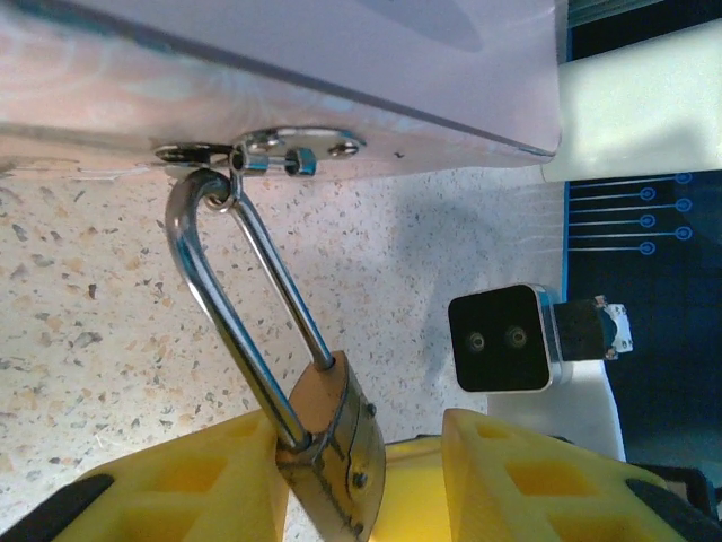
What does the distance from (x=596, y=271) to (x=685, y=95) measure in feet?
0.905

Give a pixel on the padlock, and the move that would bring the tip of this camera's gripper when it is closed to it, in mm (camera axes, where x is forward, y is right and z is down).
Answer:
(333, 435), offset (-16, -6, -5)

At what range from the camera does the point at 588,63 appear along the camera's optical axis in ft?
1.395

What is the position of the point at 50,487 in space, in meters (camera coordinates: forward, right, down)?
(0.102, -0.073, 0.051)

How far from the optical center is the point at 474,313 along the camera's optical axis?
0.602 ft

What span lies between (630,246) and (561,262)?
0.372 ft

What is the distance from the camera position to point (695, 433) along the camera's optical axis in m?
0.522

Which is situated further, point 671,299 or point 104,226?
point 671,299

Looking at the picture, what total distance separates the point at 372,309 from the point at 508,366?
68mm

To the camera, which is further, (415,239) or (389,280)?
(415,239)

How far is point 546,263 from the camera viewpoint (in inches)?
19.52

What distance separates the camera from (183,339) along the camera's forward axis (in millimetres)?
130

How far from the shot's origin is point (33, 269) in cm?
9.9

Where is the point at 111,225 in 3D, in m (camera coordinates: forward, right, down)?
(0.113, -0.065, -0.012)

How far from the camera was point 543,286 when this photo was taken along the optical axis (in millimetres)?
174

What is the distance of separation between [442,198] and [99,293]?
8.12 inches

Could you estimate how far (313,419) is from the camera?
0.266 feet

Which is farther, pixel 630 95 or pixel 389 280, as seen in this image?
pixel 630 95
